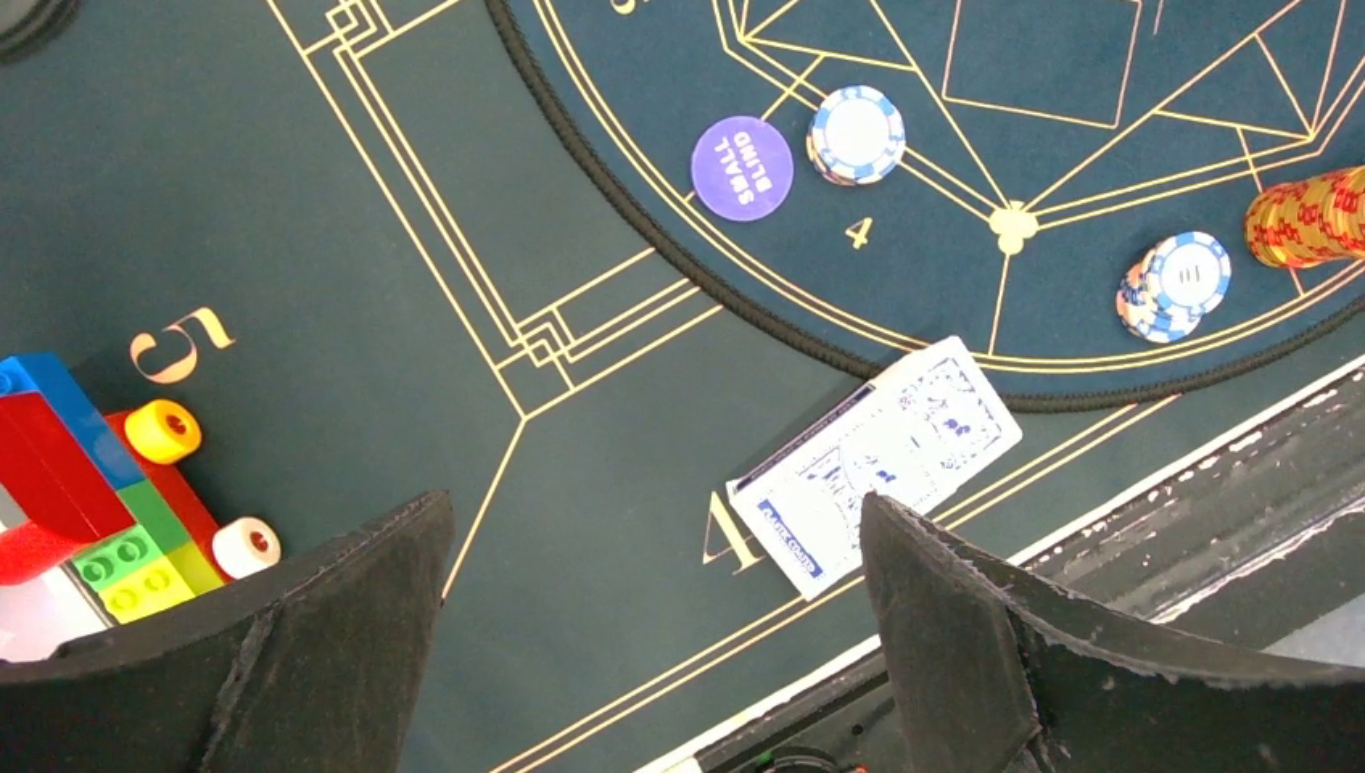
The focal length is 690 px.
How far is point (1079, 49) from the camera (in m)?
0.327
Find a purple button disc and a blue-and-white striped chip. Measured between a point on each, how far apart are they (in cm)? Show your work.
Purple button disc: at (741, 153), depth ≈ 31.8 cm
Blue-and-white striped chip: at (855, 124), depth ≈ 30.7 cm
Gap in the image plane ≈ 5.1 cm
Depth gap = 31.8 - 30.7 = 1.1 cm
Distance = sqrt(gap in the image plane^2 + depth gap^2) = sqrt(5.1^2 + 1.1^2) = 5.2 cm
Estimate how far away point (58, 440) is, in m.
0.266
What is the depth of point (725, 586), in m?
0.352
